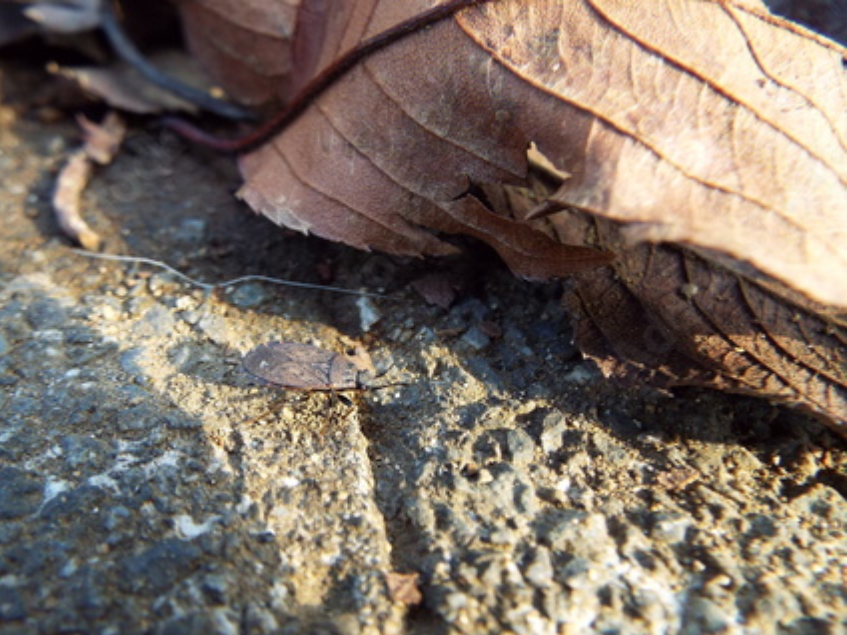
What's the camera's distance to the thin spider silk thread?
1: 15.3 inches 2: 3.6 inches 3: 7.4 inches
2
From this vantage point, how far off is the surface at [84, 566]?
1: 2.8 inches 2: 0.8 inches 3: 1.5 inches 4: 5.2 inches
1
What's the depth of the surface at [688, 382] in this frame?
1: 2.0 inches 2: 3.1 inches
2
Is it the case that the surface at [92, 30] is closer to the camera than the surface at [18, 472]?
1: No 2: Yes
1
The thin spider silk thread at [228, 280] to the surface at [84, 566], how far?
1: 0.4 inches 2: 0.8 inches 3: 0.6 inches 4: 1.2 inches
4
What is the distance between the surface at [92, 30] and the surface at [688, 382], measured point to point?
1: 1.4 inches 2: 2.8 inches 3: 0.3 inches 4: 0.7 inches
2
